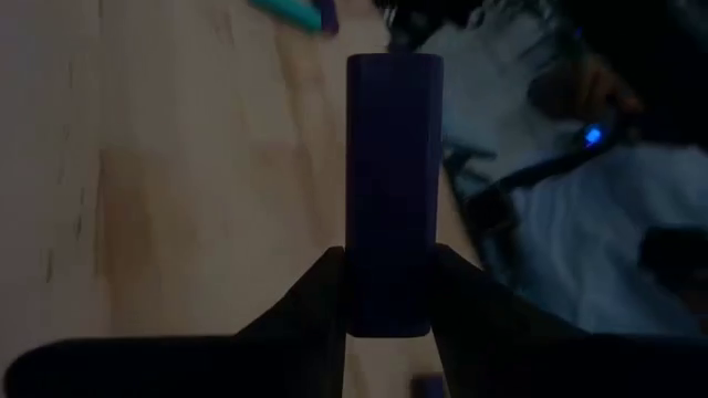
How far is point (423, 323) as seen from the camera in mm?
97

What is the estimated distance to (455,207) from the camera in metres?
0.414

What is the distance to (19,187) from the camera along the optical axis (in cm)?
16.6

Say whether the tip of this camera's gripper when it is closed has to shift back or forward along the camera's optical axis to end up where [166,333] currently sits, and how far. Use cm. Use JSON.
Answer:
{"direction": "forward", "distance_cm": 6.9}

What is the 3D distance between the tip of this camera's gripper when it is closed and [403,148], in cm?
3.7

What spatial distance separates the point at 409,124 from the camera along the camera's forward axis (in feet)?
0.300

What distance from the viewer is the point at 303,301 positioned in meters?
0.072

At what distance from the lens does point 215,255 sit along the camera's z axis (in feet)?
0.692

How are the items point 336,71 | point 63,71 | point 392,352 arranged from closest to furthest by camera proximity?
1. point 63,71
2. point 392,352
3. point 336,71

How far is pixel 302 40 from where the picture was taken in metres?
0.363

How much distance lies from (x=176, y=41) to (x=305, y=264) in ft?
0.620

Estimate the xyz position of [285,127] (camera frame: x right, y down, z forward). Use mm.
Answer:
(-58, -62, 295)

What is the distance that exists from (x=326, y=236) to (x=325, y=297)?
20.0cm

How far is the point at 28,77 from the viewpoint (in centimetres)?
18.8

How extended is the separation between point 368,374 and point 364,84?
0.692 ft

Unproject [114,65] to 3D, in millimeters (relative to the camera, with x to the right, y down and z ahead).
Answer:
(-151, -86, 222)

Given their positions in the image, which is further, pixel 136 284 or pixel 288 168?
pixel 288 168

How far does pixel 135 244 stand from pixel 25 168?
60 millimetres

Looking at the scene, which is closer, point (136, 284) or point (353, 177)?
point (353, 177)

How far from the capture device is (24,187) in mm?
167

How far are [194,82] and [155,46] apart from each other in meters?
0.034

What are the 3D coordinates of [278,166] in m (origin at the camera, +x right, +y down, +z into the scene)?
(-0.059, -0.027, 0.271)

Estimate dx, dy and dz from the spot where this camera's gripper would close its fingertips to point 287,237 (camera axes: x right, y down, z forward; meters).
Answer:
(-0.058, 0.005, 0.139)

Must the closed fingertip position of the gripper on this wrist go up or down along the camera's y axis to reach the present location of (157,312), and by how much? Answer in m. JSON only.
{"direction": "down", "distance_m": 0.037}

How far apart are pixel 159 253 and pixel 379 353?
0.525ft

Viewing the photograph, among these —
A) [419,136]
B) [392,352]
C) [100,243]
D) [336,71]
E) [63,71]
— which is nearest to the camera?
[419,136]
